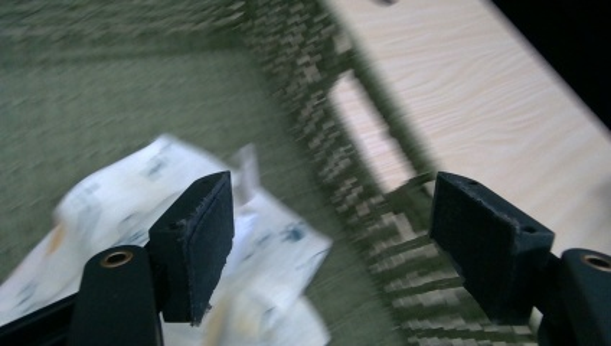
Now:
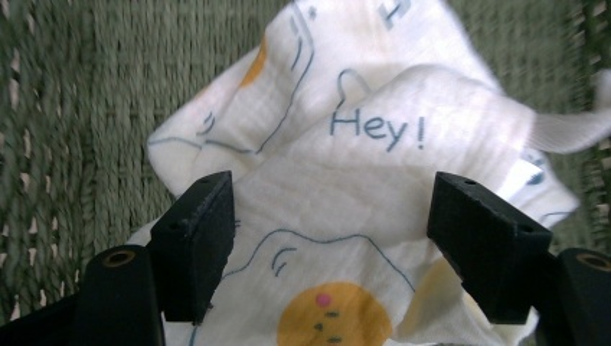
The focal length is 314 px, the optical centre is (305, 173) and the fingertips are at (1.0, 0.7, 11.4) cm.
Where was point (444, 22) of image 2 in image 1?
[198, 163]
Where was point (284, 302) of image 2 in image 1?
out of view
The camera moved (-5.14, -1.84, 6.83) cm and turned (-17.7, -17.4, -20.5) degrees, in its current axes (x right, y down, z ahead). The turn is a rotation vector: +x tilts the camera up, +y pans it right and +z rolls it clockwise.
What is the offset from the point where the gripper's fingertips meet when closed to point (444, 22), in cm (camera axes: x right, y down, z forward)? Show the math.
Match in image 1: (198, 163)
Lens distortion: small
With the camera's turn undone = (198, 163) rotated by (17.7, 17.4, 20.5) degrees = (320, 45)
Parallax in x = 320 - 444 = -124 px
Pixels from centre = 320 - 305 = 15 px
Depth = (focal length · move right - pixels from centre · move ahead) / parallax = (314 · (-5.14) - 15 · 6.83) / (-124) = (-1613.96 - 102.45) / (-124) = -1716.41 / (-124) = 13.8 cm
Right of the camera = (x - centre x) · depth / focal length = (444 - 305) · 13.8 / 314 = 6.1 cm
Down from the camera = (y - centre y) · depth / focal length = (22 - 173) · 13.8 / 314 = -6.6 cm
From the fingertips = (right, down, depth) - fingertips = (6.1, -6.6, 13.8) - (1.0, 0.7, 11.4) = (5.1, -7.3, 2.4) cm
Between the fingers? no
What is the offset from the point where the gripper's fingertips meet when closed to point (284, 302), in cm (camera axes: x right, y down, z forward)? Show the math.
Match in image 1: out of view, so can't triangulate
Depth ≈ 11.0 cm
Right of the camera = (x - centre x) · depth / focal length = (284 - 305) · 11.0 / 314 = -0.7 cm
Down from the camera = (y - centre y) · depth / focal length = (302 - 173) · 11.0 / 314 = 4.5 cm
From the fingertips = (right, down, depth) - fingertips = (-0.7, 4.5, 11.0) - (1.0, 0.7, 11.4) = (-1.7, 3.8, -0.4) cm
Between the fingers? no
